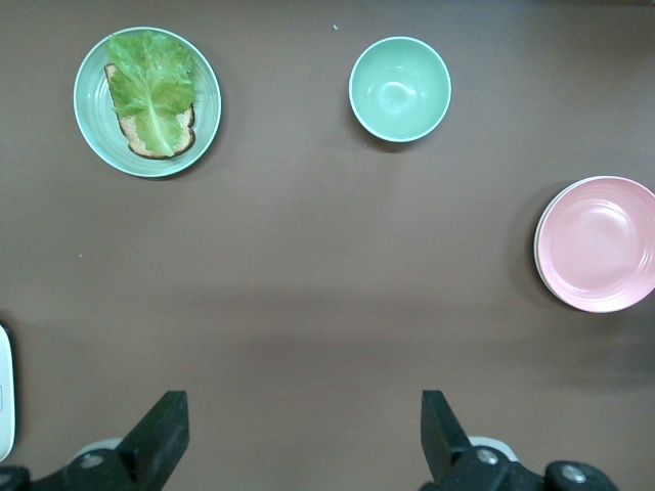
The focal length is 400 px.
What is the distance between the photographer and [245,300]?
59.2 cm

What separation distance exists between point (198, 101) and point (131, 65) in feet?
0.306

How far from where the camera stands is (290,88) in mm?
564

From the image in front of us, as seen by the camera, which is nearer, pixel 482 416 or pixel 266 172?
pixel 266 172

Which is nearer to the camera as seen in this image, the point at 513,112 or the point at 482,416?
the point at 513,112

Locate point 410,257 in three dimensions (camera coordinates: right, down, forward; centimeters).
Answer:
(11.9, 1.1, 59.1)

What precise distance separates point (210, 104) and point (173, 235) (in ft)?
0.640

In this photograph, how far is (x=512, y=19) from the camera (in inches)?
22.07

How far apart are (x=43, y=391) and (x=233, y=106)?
518 millimetres

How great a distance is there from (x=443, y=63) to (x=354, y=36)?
133mm

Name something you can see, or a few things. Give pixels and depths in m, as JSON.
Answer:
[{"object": "pink plate", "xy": [599, 244], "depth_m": 0.587}]

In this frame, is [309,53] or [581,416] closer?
[309,53]

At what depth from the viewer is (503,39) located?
0.563 m

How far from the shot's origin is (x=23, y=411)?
60.3 cm

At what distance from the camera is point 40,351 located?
1.950ft

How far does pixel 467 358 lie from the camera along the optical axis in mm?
608

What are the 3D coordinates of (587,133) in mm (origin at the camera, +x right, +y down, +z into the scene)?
(379, -171, 579)

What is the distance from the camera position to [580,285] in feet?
1.938
